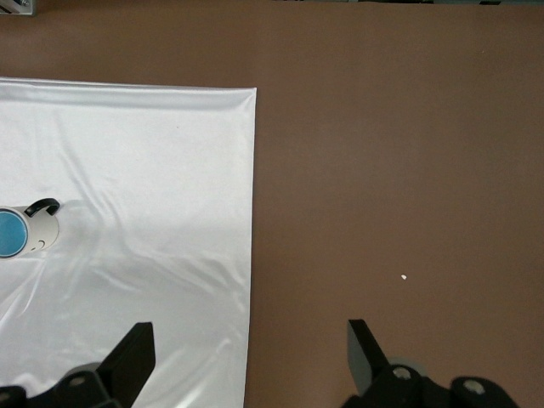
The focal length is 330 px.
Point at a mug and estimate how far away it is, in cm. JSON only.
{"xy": [29, 229], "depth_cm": 55.5}
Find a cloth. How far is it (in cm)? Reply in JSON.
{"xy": [146, 166], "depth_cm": 63.5}
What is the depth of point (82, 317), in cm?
65.5
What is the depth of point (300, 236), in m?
0.646
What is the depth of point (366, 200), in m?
0.640
